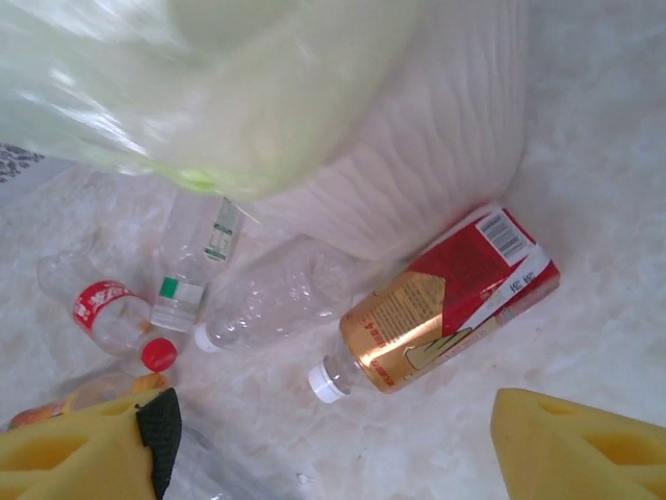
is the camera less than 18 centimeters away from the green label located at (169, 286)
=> no
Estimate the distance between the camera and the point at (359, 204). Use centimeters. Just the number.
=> 23.1
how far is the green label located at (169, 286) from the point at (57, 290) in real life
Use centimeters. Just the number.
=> 20.8
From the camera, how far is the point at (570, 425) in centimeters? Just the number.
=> 7.2
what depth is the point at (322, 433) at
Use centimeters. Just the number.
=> 33.0
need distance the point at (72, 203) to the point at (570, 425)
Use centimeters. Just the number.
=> 70.1
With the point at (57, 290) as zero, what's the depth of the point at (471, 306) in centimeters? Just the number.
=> -24.9
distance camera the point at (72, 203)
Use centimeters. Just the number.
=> 61.1
